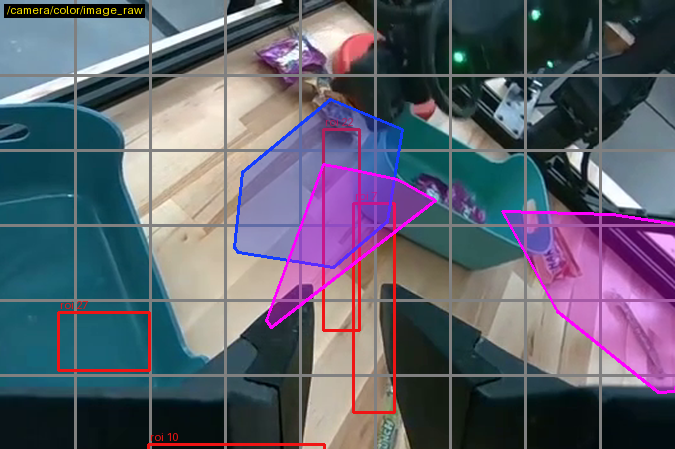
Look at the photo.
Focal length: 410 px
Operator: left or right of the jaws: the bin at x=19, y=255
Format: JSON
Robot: {"value": "left"}
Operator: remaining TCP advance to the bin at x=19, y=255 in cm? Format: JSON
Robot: {"value_cm": 15.2}
